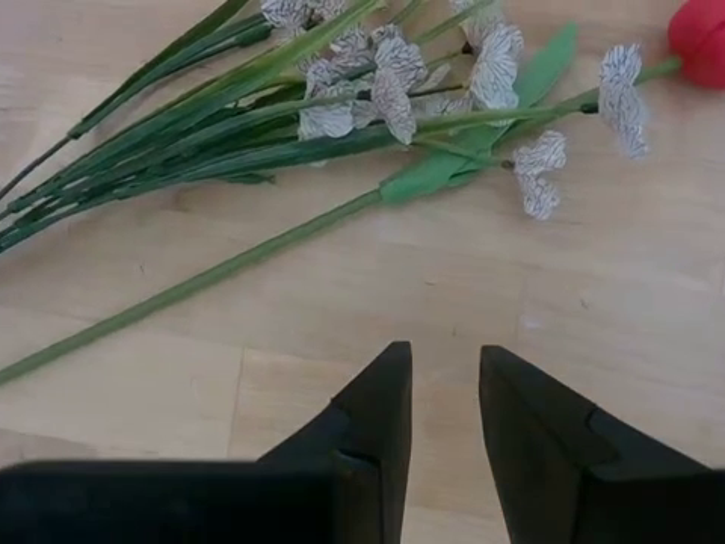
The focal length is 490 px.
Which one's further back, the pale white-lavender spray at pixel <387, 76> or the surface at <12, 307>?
The surface at <12, 307> is farther.

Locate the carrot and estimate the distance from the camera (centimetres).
I can't spot any carrot.

